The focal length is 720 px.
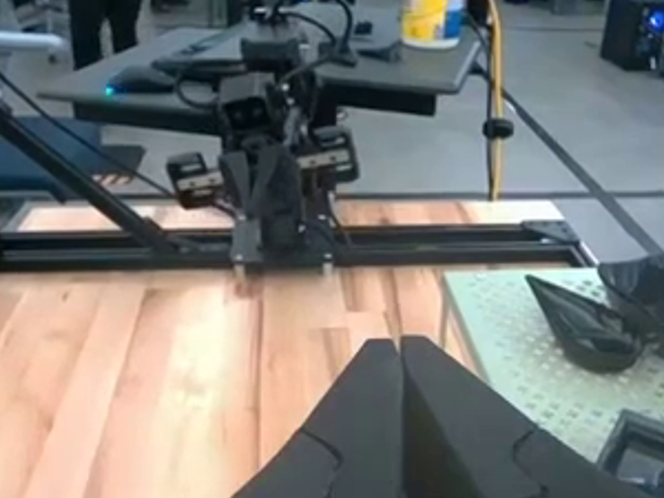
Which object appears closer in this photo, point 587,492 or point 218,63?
point 587,492

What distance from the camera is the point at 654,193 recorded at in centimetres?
300.3

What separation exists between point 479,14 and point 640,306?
1079 millimetres

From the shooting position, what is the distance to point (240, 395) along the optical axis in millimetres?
661

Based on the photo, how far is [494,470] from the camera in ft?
0.22

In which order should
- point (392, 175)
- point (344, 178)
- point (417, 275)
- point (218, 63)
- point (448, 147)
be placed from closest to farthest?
1. point (344, 178)
2. point (417, 275)
3. point (218, 63)
4. point (392, 175)
5. point (448, 147)

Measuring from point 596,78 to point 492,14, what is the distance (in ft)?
11.12

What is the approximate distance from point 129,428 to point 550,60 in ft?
15.78

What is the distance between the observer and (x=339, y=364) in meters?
0.71

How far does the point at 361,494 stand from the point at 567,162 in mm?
3410

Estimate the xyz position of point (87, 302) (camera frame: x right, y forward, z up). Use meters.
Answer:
(-0.267, 0.785, -0.058)

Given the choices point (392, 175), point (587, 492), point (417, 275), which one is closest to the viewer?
point (587, 492)

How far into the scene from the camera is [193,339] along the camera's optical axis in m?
0.73

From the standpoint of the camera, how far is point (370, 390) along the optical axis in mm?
85

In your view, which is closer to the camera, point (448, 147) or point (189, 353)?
point (189, 353)

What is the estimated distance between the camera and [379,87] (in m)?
1.10

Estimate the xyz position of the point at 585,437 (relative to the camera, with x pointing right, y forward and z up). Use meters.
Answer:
(0.147, 0.416, -0.109)

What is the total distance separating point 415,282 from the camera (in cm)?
84.6

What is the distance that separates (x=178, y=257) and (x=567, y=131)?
3173mm

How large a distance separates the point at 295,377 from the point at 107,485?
19.8cm

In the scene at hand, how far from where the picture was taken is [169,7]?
4.41 meters

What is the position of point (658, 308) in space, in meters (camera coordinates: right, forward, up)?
(0.223, 0.490, -0.041)

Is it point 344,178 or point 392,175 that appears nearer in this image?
point 344,178
